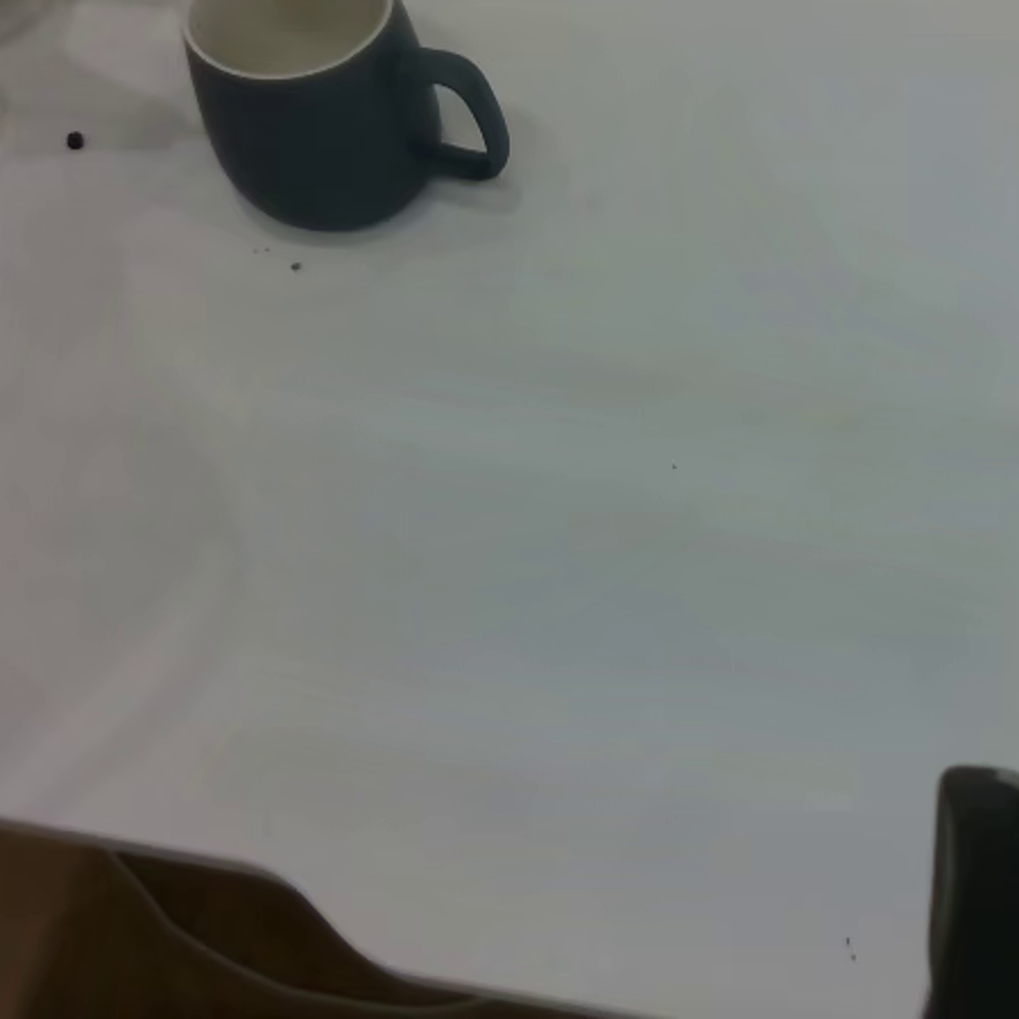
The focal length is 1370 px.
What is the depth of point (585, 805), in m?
0.47
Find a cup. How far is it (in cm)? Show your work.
Location: (309, 125)
Edge pixels: (202, 116), (414, 30)
Size in the image = √((414 - 202)² + (116 - 30)²) = 229 px
True size ≈ 9.0 cm
Depth = focal length × true size / size in the image = 1370 × 9.0 / 229 = 53.8 cm
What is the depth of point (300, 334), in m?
0.56
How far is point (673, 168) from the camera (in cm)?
60.1
